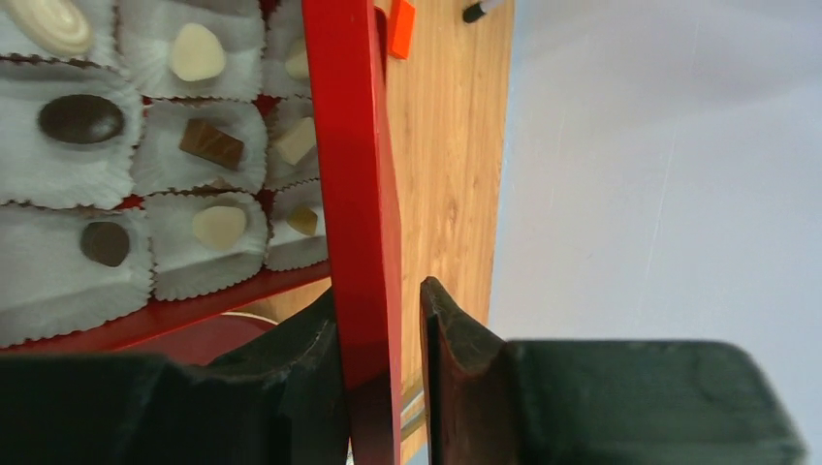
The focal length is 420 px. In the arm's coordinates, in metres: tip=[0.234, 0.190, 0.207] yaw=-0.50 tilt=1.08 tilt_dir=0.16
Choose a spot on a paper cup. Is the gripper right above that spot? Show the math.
Paper cup: at (64, 294)
Spot straight below the gripper: (143, 208)
Error right in the picture ≈ -0.049 m
Error up in the picture ≈ -0.039 m
Picture right, in the arm's axes = (cos(yaw), sin(yaw)) = (cos(-0.50), sin(-0.50)) = (0.878, -0.479)
Picture up, in the arm's axes = (-sin(yaw), cos(yaw)) = (0.479, 0.878)
Move = error right × picture right + error up × picture up = -0.049 × (0.878, -0.479) + (-0.039) × (0.479, 0.878) = (-0.062, -0.011) m
Goal = tip + move = (0.234, 0.190) + (-0.062, -0.011) = (0.172, 0.179) m
Length of the move = √((-0.062)² + (-0.011)²) = 0.063 m
Lined up (within 0.02 m)? 0.063 ≥ 0.02, so no
